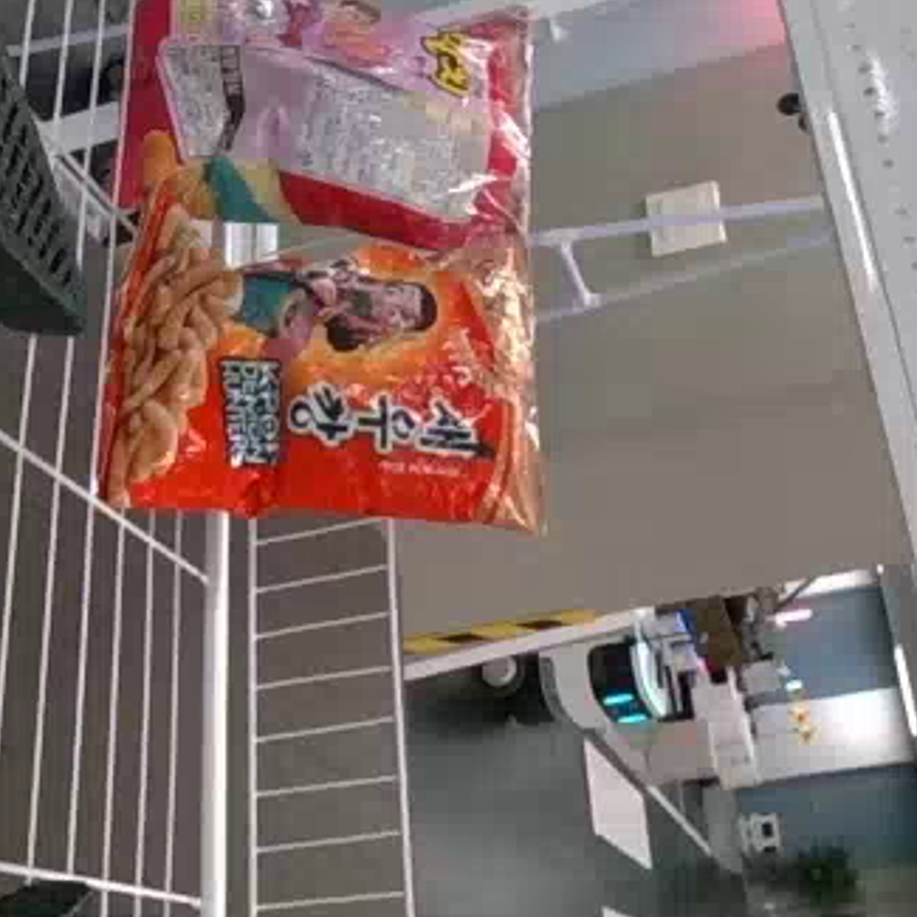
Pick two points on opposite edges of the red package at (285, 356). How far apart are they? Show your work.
True size ≈ 20.2 cm
Edges: (110, 344), (532, 375)
Size in pixels = √((532 - 110)² + (375 - 344)²) = 423 px
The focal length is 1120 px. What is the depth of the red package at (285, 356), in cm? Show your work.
Distance = focal length × true size / size in pixels = 1120 × 20.2 / 423 = 53.5 cm
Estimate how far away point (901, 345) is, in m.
0.524
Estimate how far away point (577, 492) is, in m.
1.913
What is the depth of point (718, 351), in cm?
170.4
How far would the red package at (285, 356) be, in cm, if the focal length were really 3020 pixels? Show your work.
Distance = focal length × true size / size in pixels = 3020 × 20.2 / 423 = 144.2 cm
